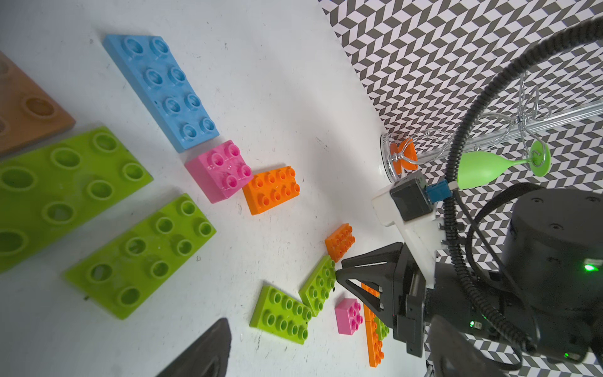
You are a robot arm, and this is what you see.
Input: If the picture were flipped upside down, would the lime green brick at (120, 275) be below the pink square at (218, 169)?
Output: No
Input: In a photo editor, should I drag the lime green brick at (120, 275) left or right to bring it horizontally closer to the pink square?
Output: Right
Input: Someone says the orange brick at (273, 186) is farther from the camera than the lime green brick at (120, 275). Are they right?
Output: Yes
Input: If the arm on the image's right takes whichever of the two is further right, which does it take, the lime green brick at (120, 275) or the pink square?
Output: The pink square
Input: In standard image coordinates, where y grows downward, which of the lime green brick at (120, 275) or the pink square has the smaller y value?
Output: The pink square
